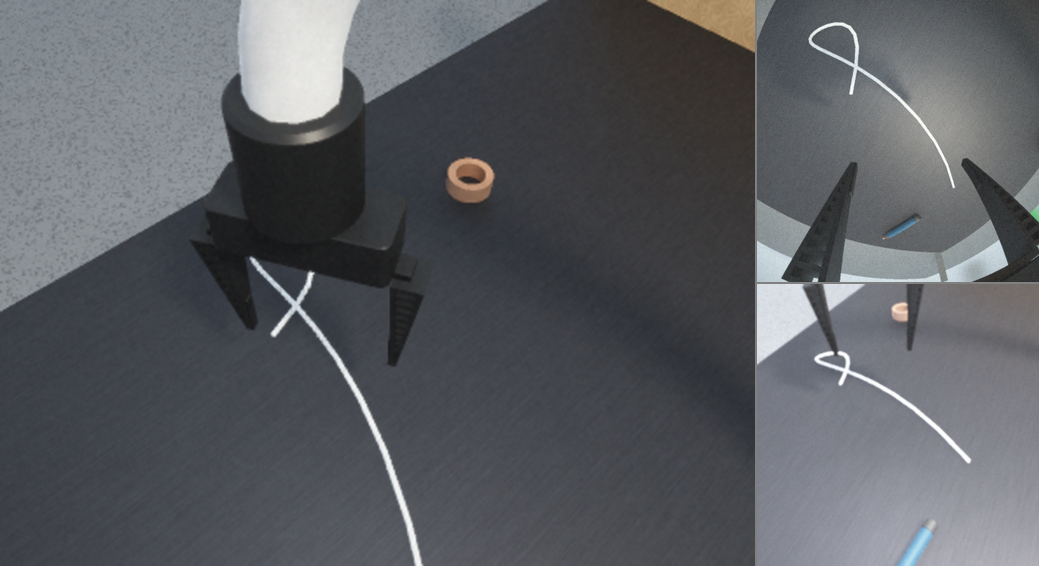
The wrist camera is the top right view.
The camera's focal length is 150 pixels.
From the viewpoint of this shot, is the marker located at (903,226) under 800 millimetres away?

Yes

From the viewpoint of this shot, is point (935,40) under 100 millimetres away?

No

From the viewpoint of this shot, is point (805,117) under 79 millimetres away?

No

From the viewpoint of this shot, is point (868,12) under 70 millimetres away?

No

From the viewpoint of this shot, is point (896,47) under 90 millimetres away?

No

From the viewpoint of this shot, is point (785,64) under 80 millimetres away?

No

